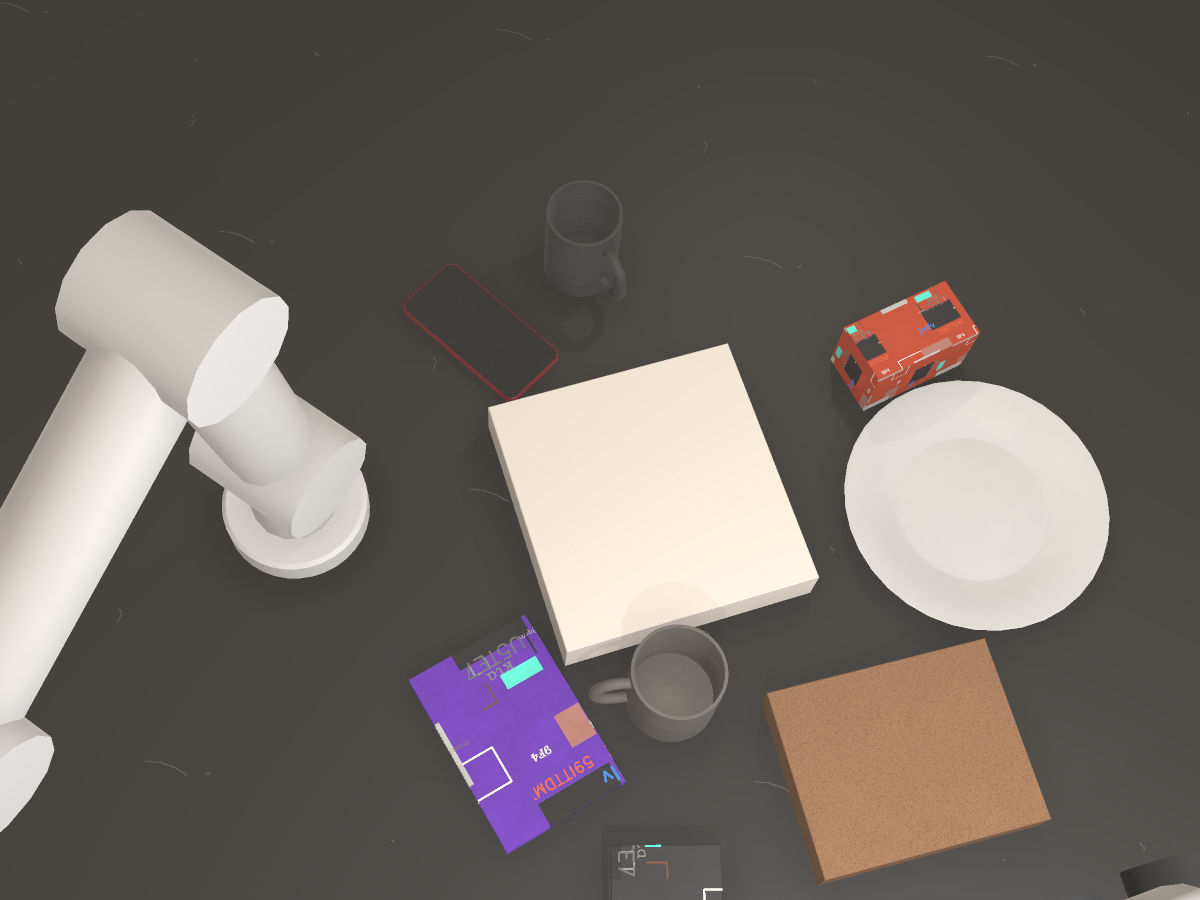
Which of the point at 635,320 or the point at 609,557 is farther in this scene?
the point at 635,320

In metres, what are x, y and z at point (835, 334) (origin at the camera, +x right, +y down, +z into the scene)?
(0.245, -0.120, 1.616)

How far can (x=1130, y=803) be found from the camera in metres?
1.44

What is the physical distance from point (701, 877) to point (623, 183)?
0.73m

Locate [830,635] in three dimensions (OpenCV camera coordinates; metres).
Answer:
(0.221, 0.178, 1.488)

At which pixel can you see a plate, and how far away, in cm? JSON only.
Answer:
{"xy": [976, 505], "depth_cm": 154.5}

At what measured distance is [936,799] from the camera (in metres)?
1.40

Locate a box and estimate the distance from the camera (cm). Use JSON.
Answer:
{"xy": [903, 760], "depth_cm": 140.8}

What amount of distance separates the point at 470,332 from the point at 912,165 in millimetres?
526

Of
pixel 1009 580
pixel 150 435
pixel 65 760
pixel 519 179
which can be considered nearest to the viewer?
pixel 150 435

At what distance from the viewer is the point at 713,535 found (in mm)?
1469

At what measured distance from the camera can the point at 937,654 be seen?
144.9 cm

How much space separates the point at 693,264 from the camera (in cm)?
163.9

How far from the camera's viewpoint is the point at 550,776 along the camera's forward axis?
141.0cm

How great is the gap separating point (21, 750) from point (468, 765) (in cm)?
45.1

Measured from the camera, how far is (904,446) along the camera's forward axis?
156.1cm

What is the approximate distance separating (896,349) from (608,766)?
493 mm

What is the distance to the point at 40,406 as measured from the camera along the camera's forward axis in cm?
153.4

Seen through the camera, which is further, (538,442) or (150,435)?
(538,442)
